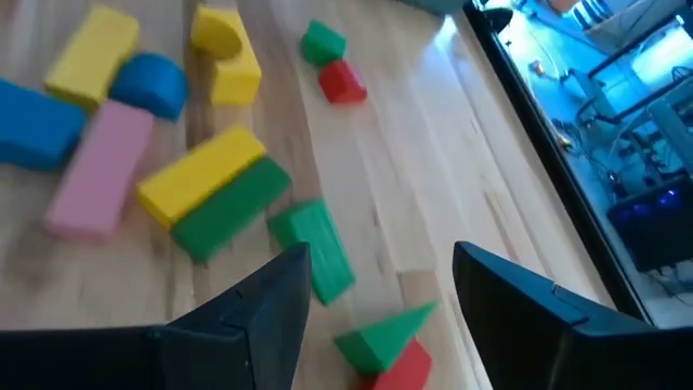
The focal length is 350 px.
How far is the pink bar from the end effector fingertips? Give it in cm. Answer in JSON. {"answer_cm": 15.3}
